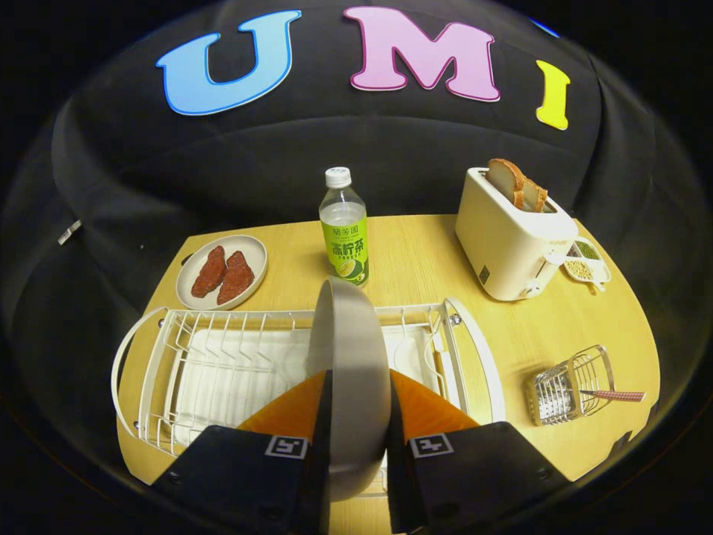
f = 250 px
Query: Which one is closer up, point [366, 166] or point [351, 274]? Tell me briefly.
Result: point [351, 274]
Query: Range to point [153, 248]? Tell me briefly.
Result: 58.8 cm, roughly.
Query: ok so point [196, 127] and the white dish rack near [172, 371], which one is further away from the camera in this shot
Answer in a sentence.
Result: Point [196, 127] sits farther back.
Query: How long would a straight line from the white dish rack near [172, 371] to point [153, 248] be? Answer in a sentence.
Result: It's about 54.4 cm.
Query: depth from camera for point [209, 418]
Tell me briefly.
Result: Depth: 22.7 cm.
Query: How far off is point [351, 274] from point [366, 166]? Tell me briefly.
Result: Close to 30.3 cm.
